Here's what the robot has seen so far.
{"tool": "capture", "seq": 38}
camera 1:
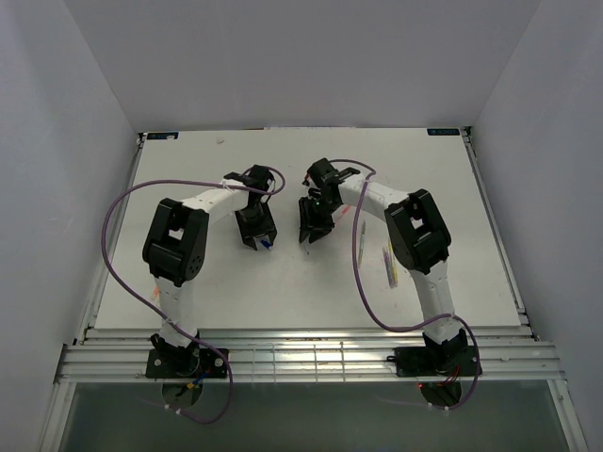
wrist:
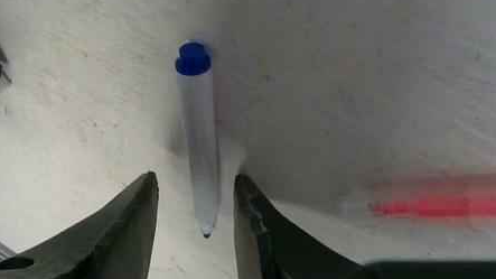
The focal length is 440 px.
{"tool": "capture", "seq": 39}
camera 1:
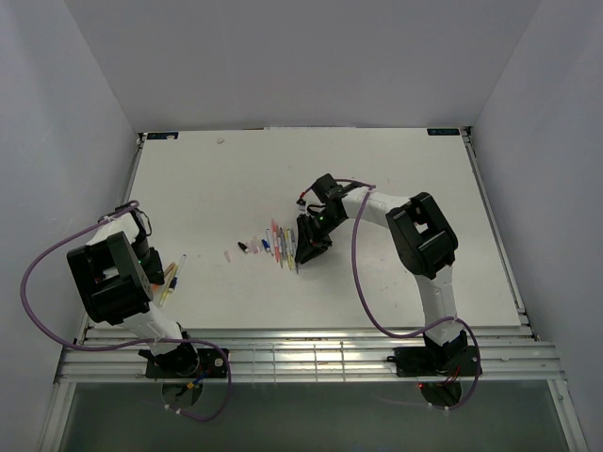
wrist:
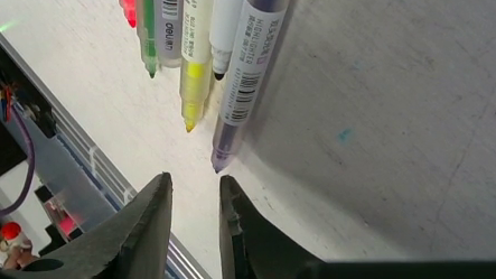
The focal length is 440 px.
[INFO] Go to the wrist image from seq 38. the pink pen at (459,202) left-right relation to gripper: right
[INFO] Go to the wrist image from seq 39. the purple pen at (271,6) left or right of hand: right
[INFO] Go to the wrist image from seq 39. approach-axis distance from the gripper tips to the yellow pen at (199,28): 1.6 centimeters
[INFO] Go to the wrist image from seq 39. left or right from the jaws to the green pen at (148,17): left
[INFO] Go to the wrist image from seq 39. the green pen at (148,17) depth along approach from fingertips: 3.4 centimeters
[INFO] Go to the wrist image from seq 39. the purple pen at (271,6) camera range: 9.4 centimeters
